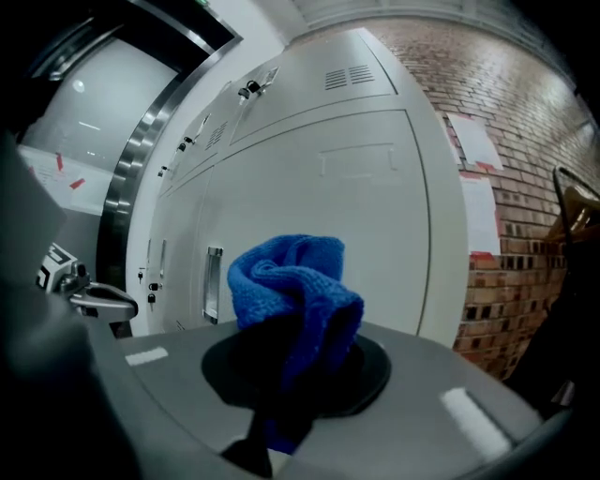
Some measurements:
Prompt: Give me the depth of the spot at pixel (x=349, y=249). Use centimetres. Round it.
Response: 10 centimetres.

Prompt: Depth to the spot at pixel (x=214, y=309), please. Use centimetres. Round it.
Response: 16 centimetres.

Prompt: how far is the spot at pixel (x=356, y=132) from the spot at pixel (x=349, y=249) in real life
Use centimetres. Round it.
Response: 11 centimetres.

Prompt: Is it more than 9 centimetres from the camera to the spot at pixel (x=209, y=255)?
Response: Yes.

